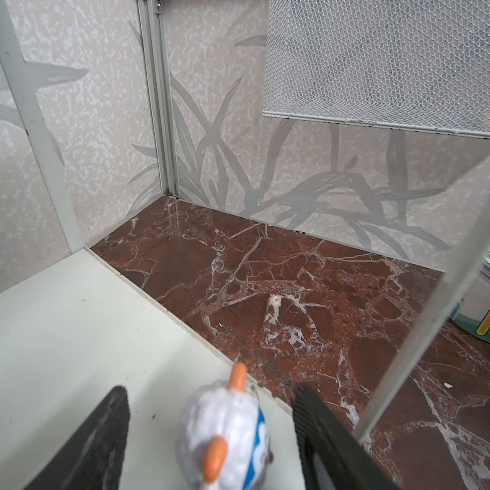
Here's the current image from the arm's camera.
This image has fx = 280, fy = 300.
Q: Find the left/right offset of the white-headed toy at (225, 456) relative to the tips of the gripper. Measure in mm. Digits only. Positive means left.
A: -4
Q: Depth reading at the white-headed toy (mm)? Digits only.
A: 72
